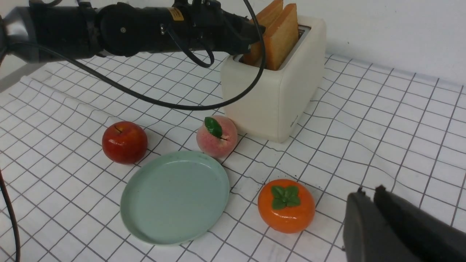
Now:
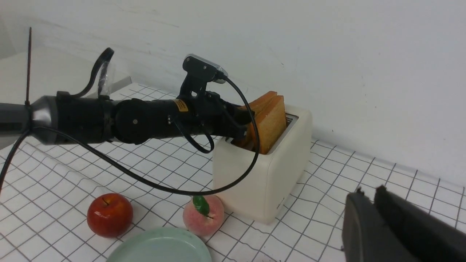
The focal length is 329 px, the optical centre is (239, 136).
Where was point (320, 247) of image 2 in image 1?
[336, 161]
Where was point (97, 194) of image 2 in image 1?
[109, 124]
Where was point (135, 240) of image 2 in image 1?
[153, 165]
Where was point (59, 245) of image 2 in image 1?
[80, 174]
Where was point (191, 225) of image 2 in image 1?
[205, 147]
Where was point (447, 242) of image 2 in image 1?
on the gripper
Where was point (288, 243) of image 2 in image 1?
[303, 159]
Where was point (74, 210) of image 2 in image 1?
[89, 140]
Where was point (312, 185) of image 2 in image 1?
[327, 102]
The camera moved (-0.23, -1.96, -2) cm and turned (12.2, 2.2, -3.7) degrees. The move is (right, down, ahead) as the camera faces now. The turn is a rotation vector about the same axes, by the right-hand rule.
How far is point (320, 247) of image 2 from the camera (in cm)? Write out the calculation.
Same point in image 1: (336, 161)
Lens distortion: small
Without the rotation = (336, 161) rotated by (-12.2, -2.2, 3.7) degrees = (322, 239)
Disparity in y = 239 − 247 = -8 px, too small to triangulate
Depth by eye ≈ 60.4 cm
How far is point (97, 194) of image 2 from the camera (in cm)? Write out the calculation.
Same point in image 1: (109, 124)
Lens distortion: small
Without the rotation = (109, 124) rotated by (-12.2, -2.2, 3.7) degrees = (91, 186)
Disparity in y = 186 − 194 = -8 px, too small to triangulate
Depth by eye ≈ 74.2 cm
